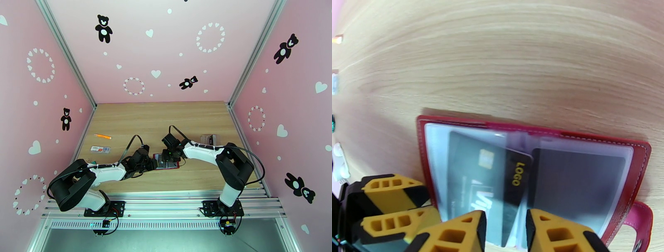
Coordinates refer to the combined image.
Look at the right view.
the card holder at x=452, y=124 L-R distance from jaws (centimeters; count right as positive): -4
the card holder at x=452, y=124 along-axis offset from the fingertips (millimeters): 43
